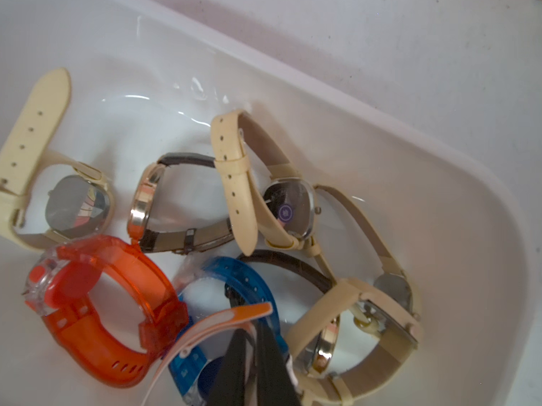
| sensor-to-point column 261, row 24 distance | 15 cm |
| camera distance point column 479, row 126 minus point column 52, row 213 | 4 cm |
| point column 182, row 157 depth (from camera) | 12 cm |
| camera-to-point column 229, row 134 distance | 10 cm |
| point column 55, row 114 camera distance | 9 cm |
| camera range to point column 156, row 10 | 8 cm |
| point-to-point distance point column 479, row 126–point column 229, row 134 | 18 cm |
